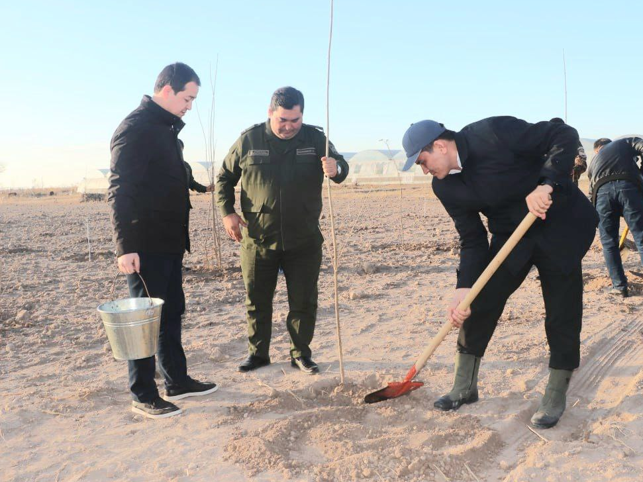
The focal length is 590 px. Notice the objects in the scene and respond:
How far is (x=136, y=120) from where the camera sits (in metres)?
3.12

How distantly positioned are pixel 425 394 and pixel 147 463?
5.19 feet

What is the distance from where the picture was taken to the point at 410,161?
2.79 meters

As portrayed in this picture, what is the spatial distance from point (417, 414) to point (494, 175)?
133cm

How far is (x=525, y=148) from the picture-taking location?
9.21ft

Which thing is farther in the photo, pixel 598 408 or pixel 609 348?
pixel 609 348

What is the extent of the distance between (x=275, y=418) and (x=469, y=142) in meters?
1.78

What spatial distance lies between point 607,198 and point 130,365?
182 inches

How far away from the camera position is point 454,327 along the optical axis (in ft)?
10.0

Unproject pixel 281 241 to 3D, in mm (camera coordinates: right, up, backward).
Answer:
(-254, -7, -3768)

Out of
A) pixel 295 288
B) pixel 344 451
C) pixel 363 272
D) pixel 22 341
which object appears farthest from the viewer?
pixel 363 272

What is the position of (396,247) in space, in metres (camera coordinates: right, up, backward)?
(1.16, -0.11, -9.08)

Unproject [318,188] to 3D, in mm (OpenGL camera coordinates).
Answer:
(-21, 342, -3837)

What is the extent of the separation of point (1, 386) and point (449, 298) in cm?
387

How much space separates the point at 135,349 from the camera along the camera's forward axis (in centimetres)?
303

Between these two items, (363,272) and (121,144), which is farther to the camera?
(363,272)

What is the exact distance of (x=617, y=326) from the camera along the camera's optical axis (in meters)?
4.58

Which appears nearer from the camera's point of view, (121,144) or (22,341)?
(121,144)

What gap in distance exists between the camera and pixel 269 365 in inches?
162

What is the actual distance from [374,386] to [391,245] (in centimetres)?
588

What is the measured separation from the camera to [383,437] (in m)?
2.84

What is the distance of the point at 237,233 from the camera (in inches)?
154

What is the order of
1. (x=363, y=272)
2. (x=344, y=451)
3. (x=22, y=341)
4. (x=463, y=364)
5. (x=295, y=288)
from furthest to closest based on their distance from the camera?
(x=363, y=272) → (x=22, y=341) → (x=295, y=288) → (x=463, y=364) → (x=344, y=451)
